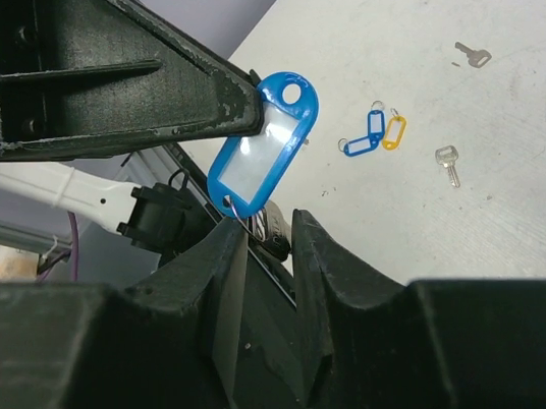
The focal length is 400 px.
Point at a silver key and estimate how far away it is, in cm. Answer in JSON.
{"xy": [445, 155], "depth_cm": 47.4}
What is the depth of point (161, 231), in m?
0.517
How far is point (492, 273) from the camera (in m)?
0.400
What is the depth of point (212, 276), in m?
0.083
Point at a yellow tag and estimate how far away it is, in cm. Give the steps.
Location: (391, 144)
Edges: (388, 150), (400, 115)
Size in the image = sqrt((400 - 388)**2 + (150 - 115)**2) = 37 px
Actual size ~ 5.0 cm
Distance = focal length * actual size / size in the image = 400 * 5.0 / 37 = 54.1 cm
